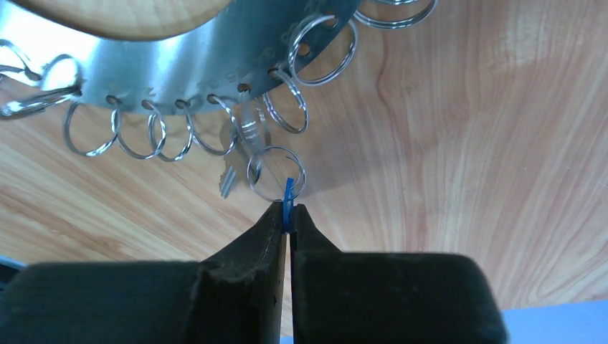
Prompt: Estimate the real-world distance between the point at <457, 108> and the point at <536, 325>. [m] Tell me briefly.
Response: About 0.419 m, straight-line.

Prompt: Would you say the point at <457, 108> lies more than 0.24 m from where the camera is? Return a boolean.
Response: false

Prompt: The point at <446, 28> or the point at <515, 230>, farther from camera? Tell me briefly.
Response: The farther one is the point at <515, 230>.

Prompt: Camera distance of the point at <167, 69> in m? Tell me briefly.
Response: It's 0.098 m away.

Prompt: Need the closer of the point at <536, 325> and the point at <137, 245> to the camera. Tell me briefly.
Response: The closer one is the point at <137, 245>.

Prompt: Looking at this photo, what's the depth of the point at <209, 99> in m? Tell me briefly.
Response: Approximately 0.106 m.

